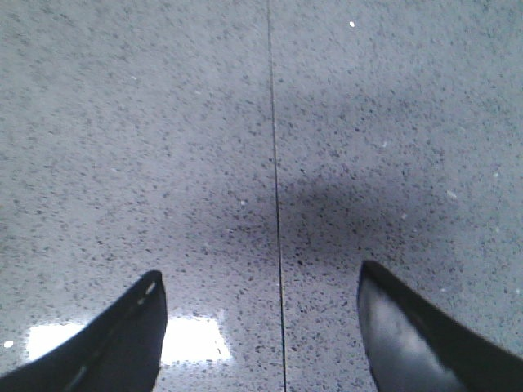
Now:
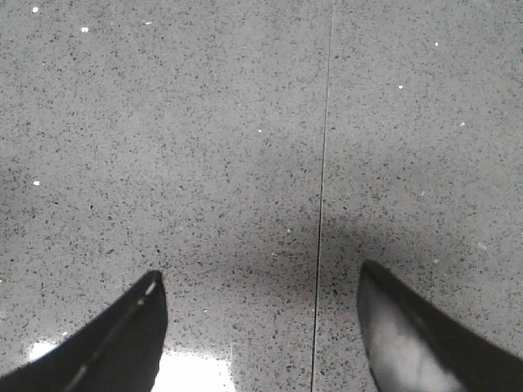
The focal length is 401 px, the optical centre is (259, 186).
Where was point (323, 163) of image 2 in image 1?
[273, 123]
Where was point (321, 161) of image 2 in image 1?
[271, 120]
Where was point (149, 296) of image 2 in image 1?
on the gripper
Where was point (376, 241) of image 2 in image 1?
[339, 203]
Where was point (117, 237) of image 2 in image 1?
[47, 234]
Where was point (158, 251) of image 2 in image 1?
[98, 244]
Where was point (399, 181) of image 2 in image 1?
[358, 134]
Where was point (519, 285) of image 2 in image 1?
[493, 231]
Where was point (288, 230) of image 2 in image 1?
[243, 202]
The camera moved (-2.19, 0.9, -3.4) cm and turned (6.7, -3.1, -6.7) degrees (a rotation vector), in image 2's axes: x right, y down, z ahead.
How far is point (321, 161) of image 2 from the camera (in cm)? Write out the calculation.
Match in image 1: (271, 120)
Lens distortion: small
Without the rotation = (271, 120) rotated by (-6.7, 3.1, 6.7) degrees = (297, 170)
Disparity in x = 297 - 321 = -24 px
Pixels from centre = 297 - 259 = 38 px
Depth = (focal length · move right - pixels from centre · move ahead) / disparity = (401 · (-2.19) - 38 · (-3.4)) / (-24) = (-878.19 - (-129.2)) / (-24) = -748.99 / (-24) = 31.2 cm
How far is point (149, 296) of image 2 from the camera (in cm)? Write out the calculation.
Match in image 1: it moves with the camera, so can't triangulate
Depth ≈ 9.6 cm
